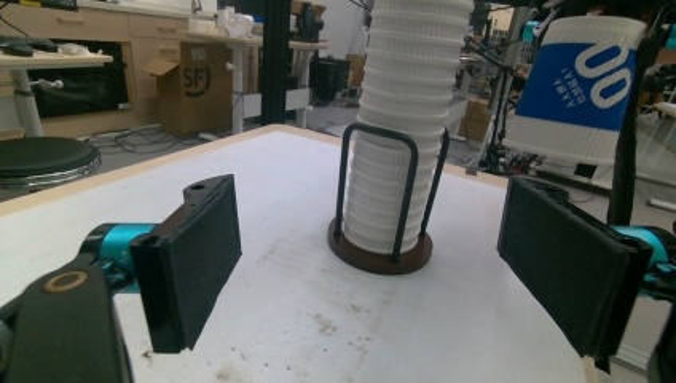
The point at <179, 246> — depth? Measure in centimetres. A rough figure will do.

7

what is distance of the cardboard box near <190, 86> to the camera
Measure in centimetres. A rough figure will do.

238

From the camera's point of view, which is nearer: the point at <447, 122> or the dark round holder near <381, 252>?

dark round holder near <381, 252>

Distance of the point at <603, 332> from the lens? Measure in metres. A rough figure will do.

0.06

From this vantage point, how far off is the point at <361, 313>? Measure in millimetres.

268

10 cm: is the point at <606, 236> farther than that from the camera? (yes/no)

No

